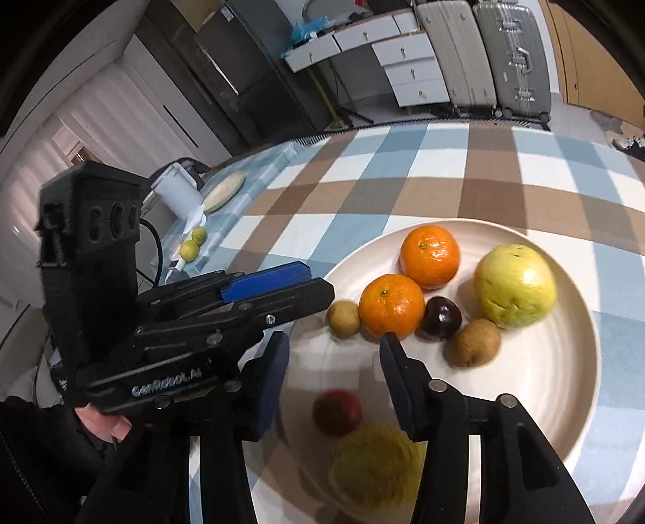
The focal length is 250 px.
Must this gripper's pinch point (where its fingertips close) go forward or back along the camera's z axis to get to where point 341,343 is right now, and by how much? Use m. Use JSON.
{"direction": "forward", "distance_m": 0.043}

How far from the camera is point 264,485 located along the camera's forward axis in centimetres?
13.4

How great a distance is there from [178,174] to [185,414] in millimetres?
1103

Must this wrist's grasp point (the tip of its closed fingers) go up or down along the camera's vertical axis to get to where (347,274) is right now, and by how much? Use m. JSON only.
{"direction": "up", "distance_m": 0.040}

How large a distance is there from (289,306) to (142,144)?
3508mm

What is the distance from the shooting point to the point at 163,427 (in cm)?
5.4

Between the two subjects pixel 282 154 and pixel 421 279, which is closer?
pixel 421 279

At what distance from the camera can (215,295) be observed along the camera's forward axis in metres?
0.156

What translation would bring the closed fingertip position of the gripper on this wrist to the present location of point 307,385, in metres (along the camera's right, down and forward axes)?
(-0.019, 0.036, 0.027)

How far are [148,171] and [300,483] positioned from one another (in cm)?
351.3

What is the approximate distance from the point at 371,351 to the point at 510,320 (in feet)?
0.306

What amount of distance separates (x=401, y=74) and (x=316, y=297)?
172.3cm

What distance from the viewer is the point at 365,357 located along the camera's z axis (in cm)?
16.3

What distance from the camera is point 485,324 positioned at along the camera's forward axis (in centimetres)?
11.5

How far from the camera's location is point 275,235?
1.012 feet

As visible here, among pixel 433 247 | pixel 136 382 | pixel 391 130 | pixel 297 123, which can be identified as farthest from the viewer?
pixel 297 123

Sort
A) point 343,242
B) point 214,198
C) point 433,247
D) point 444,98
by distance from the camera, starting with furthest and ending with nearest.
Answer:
point 444,98, point 214,198, point 343,242, point 433,247

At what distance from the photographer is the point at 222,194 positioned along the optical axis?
0.766 metres

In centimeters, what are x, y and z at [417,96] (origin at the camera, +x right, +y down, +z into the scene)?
(55.0, -121.4, 124.6)

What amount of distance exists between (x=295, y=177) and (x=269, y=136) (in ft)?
7.279

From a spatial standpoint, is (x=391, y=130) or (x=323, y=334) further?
(x=391, y=130)

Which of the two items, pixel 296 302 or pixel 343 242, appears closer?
pixel 296 302

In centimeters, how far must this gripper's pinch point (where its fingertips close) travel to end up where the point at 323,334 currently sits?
4.8

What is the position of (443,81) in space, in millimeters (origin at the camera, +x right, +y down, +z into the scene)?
(680, -1227, 1058)

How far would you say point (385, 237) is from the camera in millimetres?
185

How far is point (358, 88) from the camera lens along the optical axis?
1.828 meters

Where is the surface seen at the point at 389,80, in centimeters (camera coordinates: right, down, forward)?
(36.7, -131.8, 121.8)
